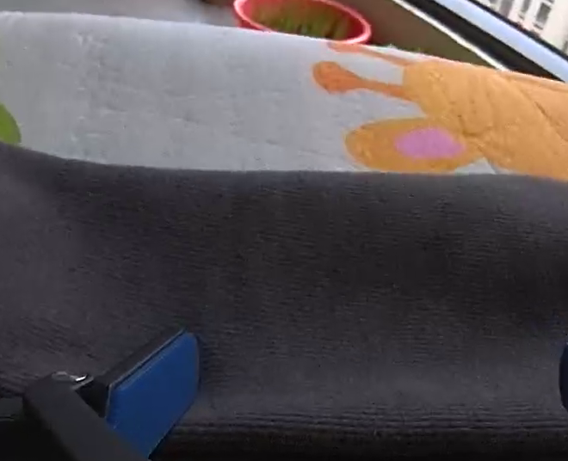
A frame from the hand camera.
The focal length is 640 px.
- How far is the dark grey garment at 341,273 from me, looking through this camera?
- About 6.7 in from the camera.
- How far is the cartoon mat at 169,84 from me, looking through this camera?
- About 10.8 in from the camera.
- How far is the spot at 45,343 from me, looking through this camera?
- About 5.2 in from the camera.
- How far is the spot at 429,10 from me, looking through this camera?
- About 57.3 in from the camera.
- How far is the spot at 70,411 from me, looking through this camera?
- About 3.5 in from the camera.
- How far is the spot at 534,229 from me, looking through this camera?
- About 7.2 in from the camera.
